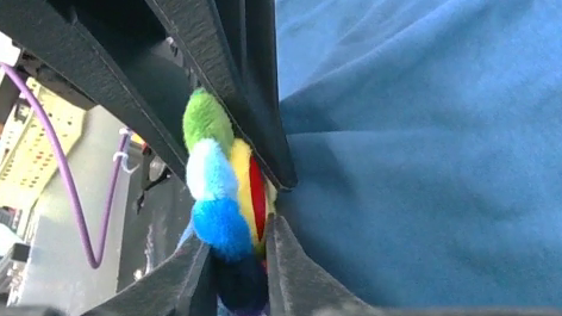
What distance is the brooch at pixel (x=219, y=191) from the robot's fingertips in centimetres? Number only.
2.9
